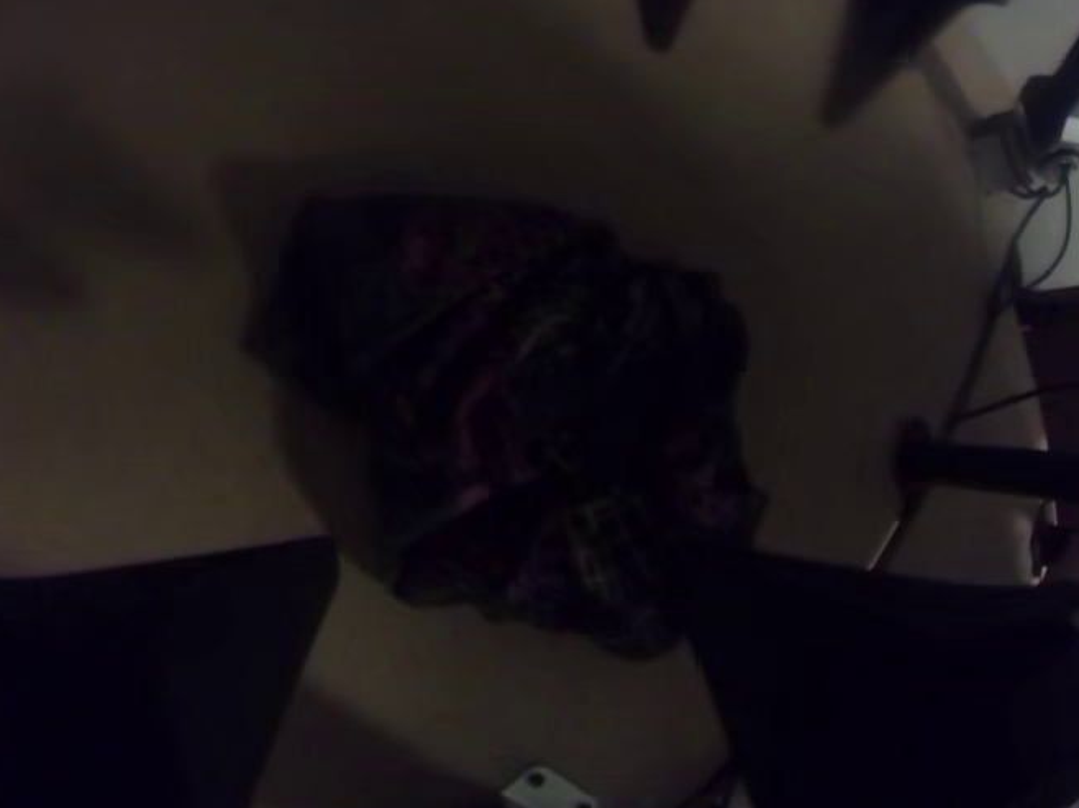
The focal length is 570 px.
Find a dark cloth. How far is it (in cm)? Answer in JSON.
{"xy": [527, 354], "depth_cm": 17.1}
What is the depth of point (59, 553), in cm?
17.8
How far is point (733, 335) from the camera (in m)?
0.196
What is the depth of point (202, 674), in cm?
6.2
